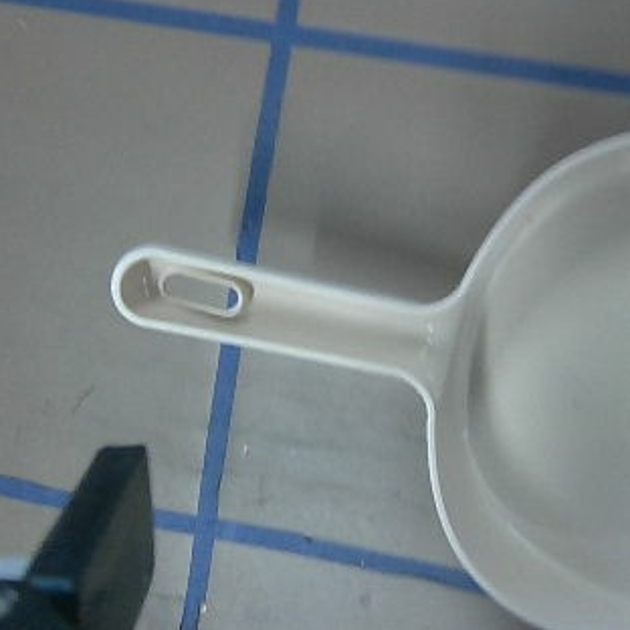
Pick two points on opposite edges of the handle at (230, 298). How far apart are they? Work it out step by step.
Real span ~ 15.7 cm
Edge pixels: (113, 268), (448, 355)
Span in pixels = sqrt((448 - 113)**2 + (355 - 268)**2) = 346 px
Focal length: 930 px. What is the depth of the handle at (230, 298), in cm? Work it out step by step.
Distance from the camera = focal length * real span / span in pixels = 930 * 15.7 / 346 = 42.2 cm
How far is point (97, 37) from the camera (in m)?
0.45
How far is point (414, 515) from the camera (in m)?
0.43
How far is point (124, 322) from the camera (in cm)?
44.3
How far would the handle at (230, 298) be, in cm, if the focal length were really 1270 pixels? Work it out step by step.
Distance from the camera = focal length * real span / span in pixels = 1270 * 15.7 / 346 = 57.6 cm
